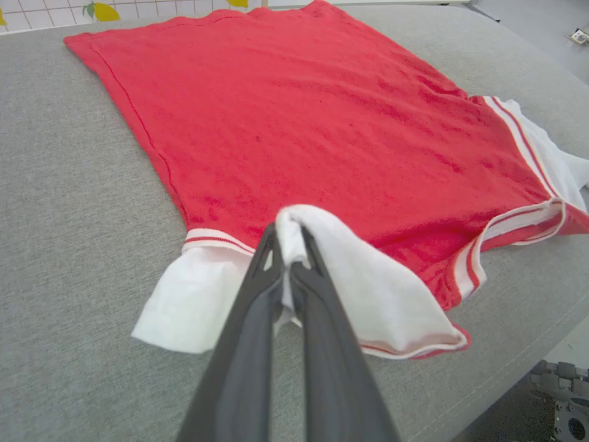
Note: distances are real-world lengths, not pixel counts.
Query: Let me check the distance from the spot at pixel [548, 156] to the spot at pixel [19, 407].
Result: Approximately 17.5 in.
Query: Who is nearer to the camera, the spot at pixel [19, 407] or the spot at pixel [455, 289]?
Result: The spot at pixel [19, 407].
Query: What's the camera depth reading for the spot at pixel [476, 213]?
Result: Approximately 9.4 in.
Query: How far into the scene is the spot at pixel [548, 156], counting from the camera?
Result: Approximately 11.7 in.
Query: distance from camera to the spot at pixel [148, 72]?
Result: Approximately 10.3 in.
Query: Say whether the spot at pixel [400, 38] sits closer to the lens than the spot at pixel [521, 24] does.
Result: Yep.
